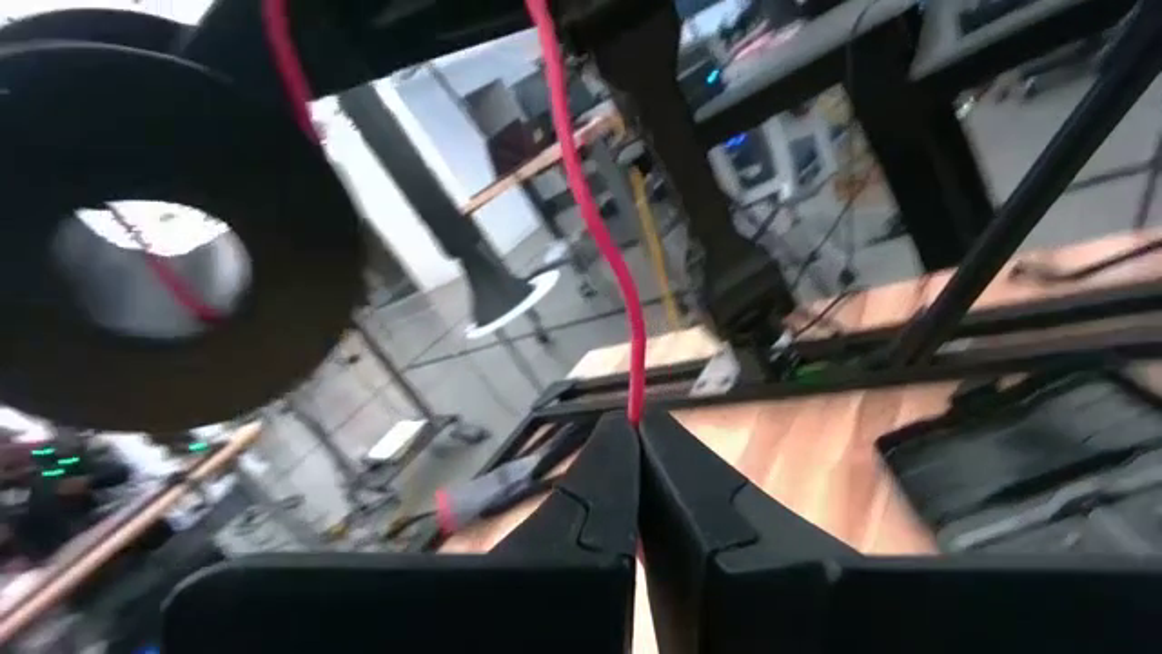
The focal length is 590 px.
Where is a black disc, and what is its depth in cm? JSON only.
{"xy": [128, 126], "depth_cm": 8.2}
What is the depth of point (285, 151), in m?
0.092
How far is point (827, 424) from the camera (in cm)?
51.8
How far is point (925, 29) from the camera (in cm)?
80.1
